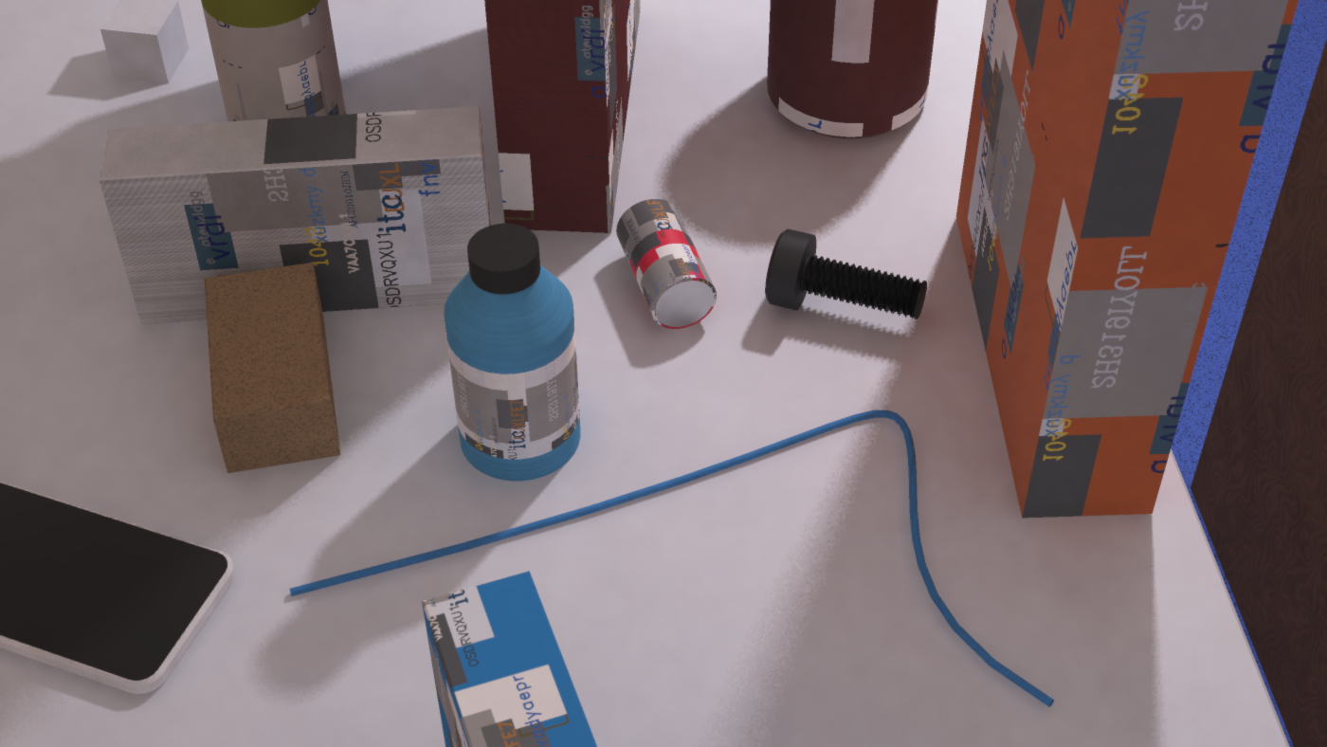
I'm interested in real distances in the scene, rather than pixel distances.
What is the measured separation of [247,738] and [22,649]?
10.7 centimetres

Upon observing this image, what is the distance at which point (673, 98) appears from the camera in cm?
103.7

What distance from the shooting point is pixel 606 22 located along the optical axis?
2.874ft

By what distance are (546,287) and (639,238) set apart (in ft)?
0.435

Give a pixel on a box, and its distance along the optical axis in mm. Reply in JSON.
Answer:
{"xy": [299, 206], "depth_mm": 870}

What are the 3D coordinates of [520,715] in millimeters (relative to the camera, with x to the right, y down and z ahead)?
(-43, 103, 563)

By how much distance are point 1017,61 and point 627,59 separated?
0.885ft

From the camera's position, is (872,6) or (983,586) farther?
(872,6)

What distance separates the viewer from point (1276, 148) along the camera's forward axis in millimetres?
1947

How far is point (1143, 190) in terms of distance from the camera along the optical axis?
2.263 ft

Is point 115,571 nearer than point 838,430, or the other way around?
point 115,571

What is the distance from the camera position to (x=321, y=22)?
91.3cm

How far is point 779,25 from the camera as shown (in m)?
0.982

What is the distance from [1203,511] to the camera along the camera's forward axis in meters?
1.598

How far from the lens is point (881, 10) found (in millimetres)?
946

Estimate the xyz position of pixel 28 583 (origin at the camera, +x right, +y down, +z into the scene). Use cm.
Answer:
(-27.0, 8.9, 79.4)

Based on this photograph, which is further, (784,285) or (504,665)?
(784,285)

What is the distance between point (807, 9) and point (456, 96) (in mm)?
210
